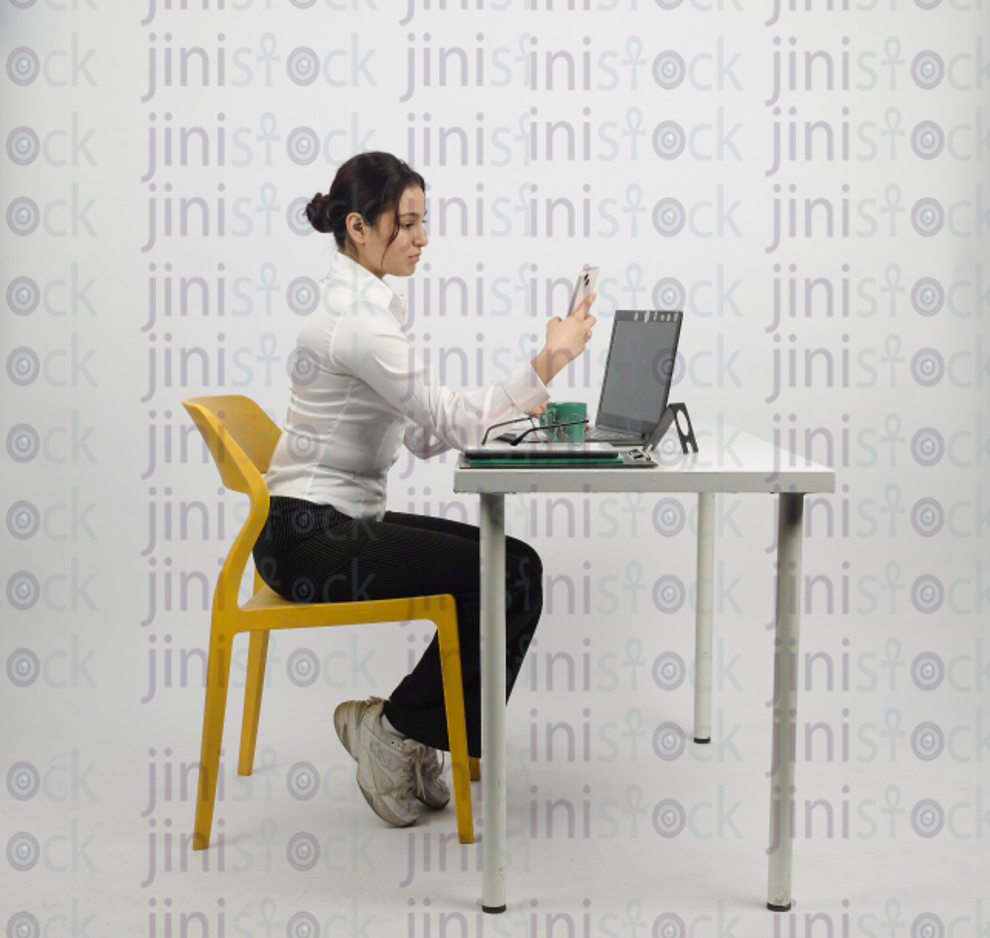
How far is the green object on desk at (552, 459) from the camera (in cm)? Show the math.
Endpoints: (463, 458), (622, 458)
Actual span ~ 24.2 cm
Span in pixels = 622 - 463 = 159 px
Focal length ~ 1190 px
Distance from the camera = focal length * actual span / span in pixels = 1190 * 24.2 / 159 = 181.1 cm
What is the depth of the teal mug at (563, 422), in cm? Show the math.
Endpoints: (539, 422), (587, 422)
Actual span ~ 9.0 cm
Span in pixels = 587 - 539 = 48 px
Distance from the camera = focal length * actual span / span in pixels = 1190 * 9.0 / 48 = 223.1 cm
